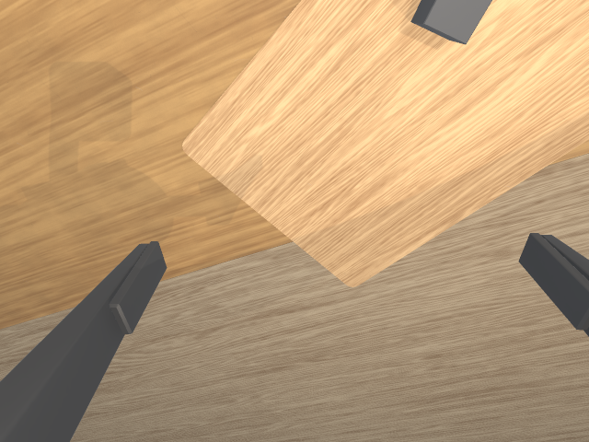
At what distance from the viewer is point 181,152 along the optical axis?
0.363 m

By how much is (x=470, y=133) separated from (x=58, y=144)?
43.9cm

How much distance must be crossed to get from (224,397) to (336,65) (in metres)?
2.164

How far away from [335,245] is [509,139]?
22.0cm

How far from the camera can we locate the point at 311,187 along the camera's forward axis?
0.380 meters

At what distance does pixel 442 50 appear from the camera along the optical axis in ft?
0.980

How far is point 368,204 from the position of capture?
15.34 inches

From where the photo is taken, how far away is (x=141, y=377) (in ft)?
6.370

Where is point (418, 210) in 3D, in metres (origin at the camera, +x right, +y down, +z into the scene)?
(0.146, -0.012, 0.391)

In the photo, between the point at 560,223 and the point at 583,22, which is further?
the point at 560,223

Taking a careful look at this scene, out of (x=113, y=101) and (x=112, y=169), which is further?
(x=112, y=169)

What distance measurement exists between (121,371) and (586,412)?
275.4 cm

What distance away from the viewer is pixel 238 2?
0.936 ft

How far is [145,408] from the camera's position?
7.017ft

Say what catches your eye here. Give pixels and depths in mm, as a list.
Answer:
- cube (451, 17): 252 mm

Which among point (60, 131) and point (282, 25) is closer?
point (282, 25)

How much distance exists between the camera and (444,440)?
7.321ft

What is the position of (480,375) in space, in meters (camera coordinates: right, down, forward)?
(1.017, 0.841, 1.812)
